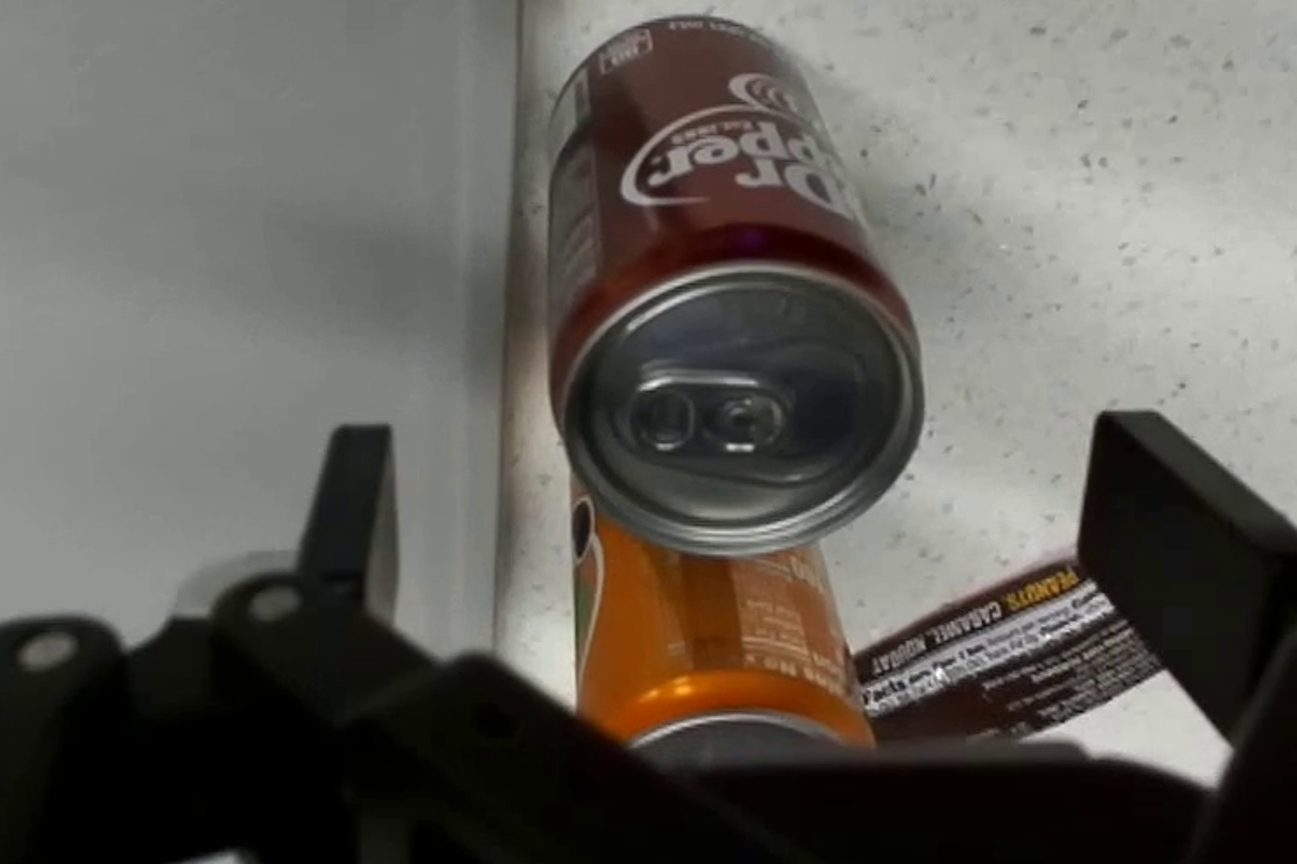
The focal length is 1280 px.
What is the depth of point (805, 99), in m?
0.24
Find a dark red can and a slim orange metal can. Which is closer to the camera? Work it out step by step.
Dark red can: at (734, 336), depth ≈ 18.1 cm
Slim orange metal can: at (710, 641), depth ≈ 23.9 cm
Compare the depths: 18.1 < 23.9
Closer: dark red can
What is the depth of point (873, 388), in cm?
18.3
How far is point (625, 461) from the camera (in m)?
0.19
